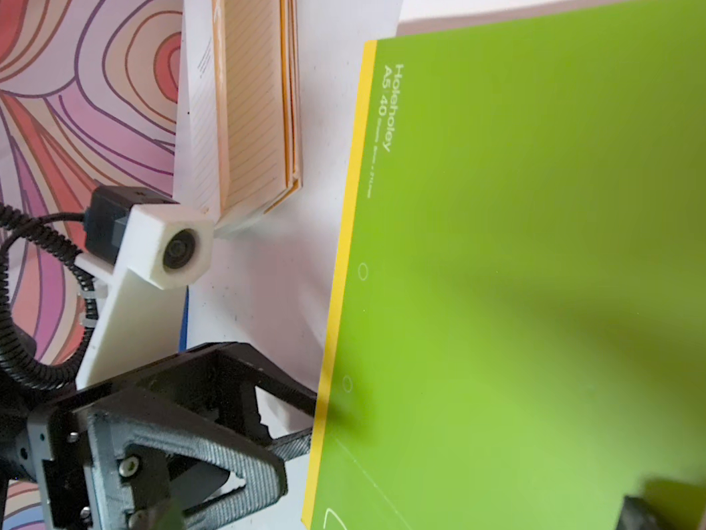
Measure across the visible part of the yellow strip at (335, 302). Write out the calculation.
True size ~ 22.6 cm
Endpoints: (306, 527), (371, 41)
Size in pixels = sqrt((371 - 306)**2 + (527 - 41)**2) = 490 px
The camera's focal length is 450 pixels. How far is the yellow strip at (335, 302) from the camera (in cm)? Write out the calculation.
Distance from the camera = focal length * true size / size in pixels = 450 * 22.6 / 490 = 20.8 cm
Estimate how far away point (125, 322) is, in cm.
21.3
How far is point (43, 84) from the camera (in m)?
0.55
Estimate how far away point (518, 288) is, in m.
0.13
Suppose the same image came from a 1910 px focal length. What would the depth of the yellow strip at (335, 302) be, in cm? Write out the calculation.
Distance from the camera = focal length * true size / size in pixels = 1910 * 22.6 / 490 = 88.1 cm
